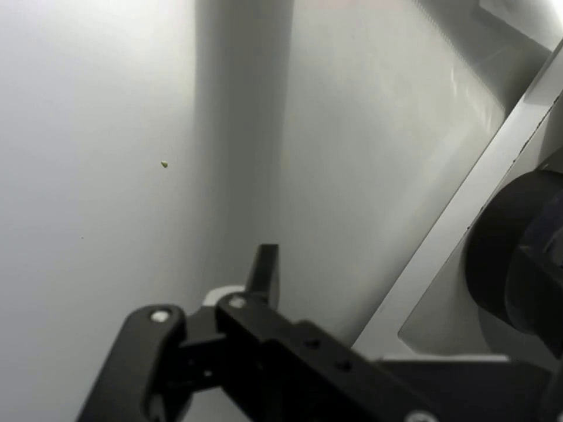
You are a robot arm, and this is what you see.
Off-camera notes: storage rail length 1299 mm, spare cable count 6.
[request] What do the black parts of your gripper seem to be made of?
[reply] They look like black plastic held together with metal screws.
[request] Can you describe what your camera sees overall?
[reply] A black gripper reaches in from the bottom of the view over a smooth, pale surface with a broad grey band of shading running down it. On the right there is a light-coloured diagonal edge with a dark, rounded object beyond it. A tiny speck lies on the pale surface to the left.
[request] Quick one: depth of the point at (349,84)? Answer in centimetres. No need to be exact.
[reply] 36
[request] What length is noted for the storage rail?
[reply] 1299 mm
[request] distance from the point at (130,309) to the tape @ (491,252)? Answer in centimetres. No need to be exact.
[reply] 31
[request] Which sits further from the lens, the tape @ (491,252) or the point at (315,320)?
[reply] point at (315,320)
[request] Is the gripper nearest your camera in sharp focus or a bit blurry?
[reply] A bit blurry
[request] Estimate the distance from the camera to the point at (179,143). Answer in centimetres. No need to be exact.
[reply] 33
